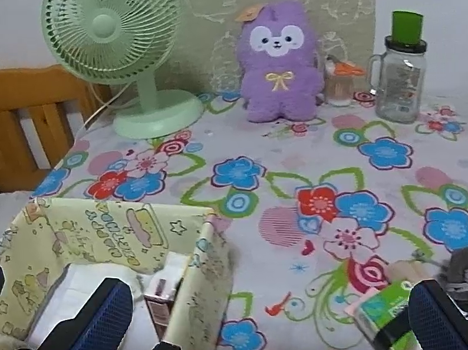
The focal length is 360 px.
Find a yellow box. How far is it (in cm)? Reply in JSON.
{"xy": [58, 232], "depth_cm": 32.5}
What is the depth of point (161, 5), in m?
0.448
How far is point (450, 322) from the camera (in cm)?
8.6
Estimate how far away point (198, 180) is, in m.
0.488
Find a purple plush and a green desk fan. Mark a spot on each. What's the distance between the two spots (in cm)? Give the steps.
Purple plush: pixel (283, 81), depth ≈ 58.0 cm
Green desk fan: pixel (113, 4), depth ≈ 42.4 cm
Difference in the image plane ≈ 25.2 cm
Depth difference = 58.0 - 42.4 = 15.6 cm
Total distance = sqrt(difference in the image plane^2 + depth difference^2) = sqrt(25.2^2 + 15.6^2) = 29.6 cm
